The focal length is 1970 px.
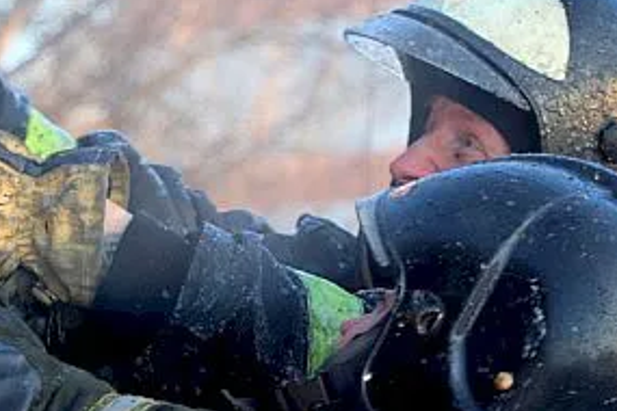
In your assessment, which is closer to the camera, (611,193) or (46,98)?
(611,193)

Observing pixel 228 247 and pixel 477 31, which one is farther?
pixel 477 31

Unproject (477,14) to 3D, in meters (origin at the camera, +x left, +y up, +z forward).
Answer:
(-0.30, 0.34, 3.49)

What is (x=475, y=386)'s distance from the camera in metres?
2.56

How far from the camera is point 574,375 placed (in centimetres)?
253

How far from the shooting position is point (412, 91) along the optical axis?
12.7ft

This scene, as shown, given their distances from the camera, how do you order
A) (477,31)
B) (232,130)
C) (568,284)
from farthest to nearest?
(232,130) > (477,31) > (568,284)

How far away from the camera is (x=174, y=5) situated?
434 inches

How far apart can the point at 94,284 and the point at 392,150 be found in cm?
1500

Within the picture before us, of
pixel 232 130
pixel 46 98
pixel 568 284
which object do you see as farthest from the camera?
pixel 232 130

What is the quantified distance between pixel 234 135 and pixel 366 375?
10294 millimetres

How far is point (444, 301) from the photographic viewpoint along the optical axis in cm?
263

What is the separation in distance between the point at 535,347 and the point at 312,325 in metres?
0.54

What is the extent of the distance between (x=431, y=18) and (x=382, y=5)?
1290 centimetres

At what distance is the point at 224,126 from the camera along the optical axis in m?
13.3

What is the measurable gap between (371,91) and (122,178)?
392 inches

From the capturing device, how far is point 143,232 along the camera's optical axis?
2847 millimetres

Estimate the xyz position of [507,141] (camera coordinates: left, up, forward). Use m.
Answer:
(-0.35, 0.11, 3.51)

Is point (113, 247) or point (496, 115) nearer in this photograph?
point (113, 247)

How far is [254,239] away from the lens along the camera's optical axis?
10.4ft

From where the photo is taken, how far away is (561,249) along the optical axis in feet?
8.51

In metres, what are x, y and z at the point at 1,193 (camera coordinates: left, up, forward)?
(0.43, 0.02, 2.75)

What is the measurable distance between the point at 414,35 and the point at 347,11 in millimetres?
10619
